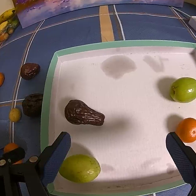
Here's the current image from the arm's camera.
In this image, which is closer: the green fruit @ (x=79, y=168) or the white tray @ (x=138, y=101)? Should be the green fruit.
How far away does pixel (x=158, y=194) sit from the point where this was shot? Depth: 12.0 cm.
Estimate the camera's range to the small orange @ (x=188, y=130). 12.2 cm or so.
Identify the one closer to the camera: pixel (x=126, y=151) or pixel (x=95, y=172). Pixel (x=95, y=172) is closer.
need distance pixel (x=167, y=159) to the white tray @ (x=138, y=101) Looks like 9.8 cm.
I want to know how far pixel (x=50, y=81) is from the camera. Somewhere near 19.4 cm.
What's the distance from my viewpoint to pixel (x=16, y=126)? About 19.8 cm.
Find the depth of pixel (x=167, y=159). Pixel (x=167, y=159) sits about 13.8 cm away.
